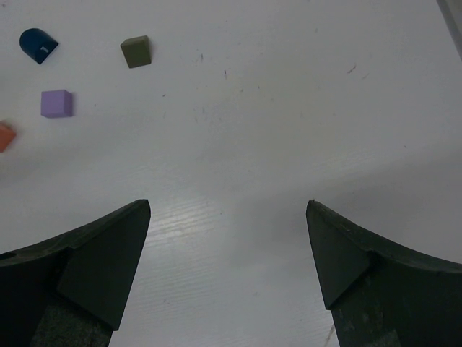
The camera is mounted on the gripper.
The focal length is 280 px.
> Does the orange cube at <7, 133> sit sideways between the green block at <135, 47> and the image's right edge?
No.
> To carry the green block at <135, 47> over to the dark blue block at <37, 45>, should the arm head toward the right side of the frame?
No.
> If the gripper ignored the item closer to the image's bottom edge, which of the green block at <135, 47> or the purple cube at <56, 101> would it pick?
The green block.
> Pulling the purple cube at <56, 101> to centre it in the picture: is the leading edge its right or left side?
Right.
